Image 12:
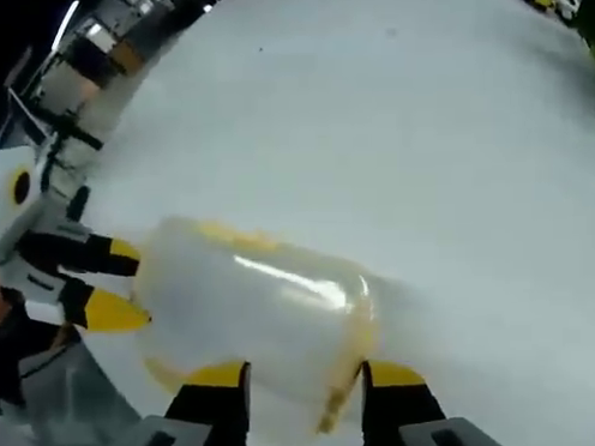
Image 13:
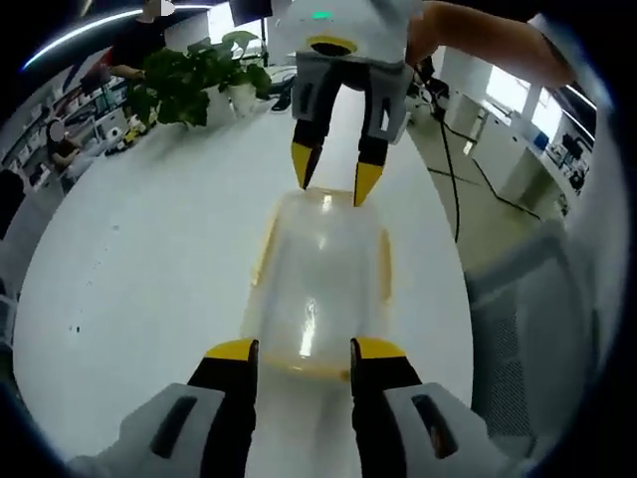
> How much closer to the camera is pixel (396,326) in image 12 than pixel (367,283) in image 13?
80 millimetres
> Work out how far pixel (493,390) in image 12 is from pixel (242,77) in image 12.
466 millimetres
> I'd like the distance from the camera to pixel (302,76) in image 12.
283 millimetres
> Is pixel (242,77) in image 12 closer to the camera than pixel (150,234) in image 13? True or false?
false
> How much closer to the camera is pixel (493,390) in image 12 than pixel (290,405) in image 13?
46 millimetres
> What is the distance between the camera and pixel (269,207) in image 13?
304 millimetres
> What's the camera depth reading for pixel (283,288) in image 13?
233 millimetres
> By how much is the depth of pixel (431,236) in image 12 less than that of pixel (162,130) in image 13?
351 millimetres
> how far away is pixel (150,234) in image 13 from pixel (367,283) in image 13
339 millimetres
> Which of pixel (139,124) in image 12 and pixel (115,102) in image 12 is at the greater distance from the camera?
pixel (115,102) in image 12
